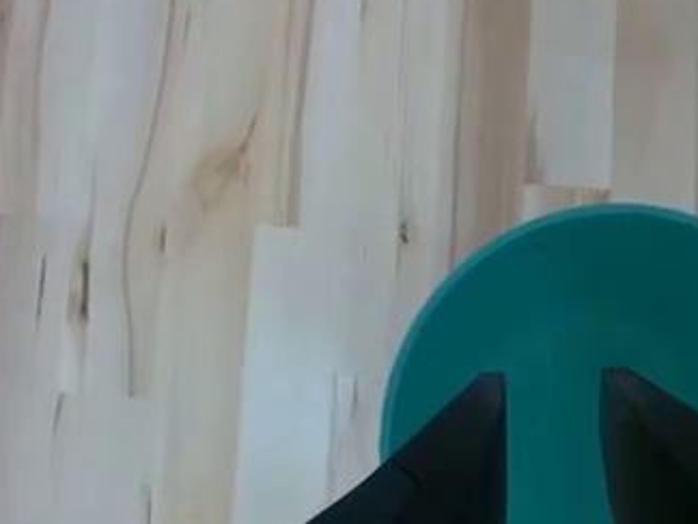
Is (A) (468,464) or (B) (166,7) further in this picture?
(B) (166,7)

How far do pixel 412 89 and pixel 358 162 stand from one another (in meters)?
0.05

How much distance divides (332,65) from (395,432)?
208 millimetres

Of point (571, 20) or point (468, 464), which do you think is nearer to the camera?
point (468, 464)

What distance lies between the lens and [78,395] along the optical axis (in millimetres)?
362

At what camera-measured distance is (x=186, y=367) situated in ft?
1.17

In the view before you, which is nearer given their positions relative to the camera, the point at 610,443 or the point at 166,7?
the point at 610,443

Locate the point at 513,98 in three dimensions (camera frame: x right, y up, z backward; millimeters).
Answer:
(84, 83, -348)

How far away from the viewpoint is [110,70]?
381mm

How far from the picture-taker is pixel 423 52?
1.175 ft

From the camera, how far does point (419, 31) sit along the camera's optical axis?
360 millimetres

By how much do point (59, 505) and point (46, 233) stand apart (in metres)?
0.13

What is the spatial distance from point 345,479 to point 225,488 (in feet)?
0.19

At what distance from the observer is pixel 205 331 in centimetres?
35.7

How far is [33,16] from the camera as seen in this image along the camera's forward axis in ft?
1.28

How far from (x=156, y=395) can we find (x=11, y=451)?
72mm

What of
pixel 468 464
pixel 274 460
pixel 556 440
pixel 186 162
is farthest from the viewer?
pixel 186 162

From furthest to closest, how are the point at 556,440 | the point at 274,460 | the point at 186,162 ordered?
the point at 186,162
the point at 274,460
the point at 556,440

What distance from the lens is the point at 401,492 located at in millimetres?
65

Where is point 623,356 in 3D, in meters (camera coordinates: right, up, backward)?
(0.113, -0.039, -0.273)

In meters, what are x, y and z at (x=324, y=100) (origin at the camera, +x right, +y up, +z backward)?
(-0.011, 0.081, -0.363)

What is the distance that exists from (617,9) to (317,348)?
9.08 inches

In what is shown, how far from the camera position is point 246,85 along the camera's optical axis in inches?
14.56
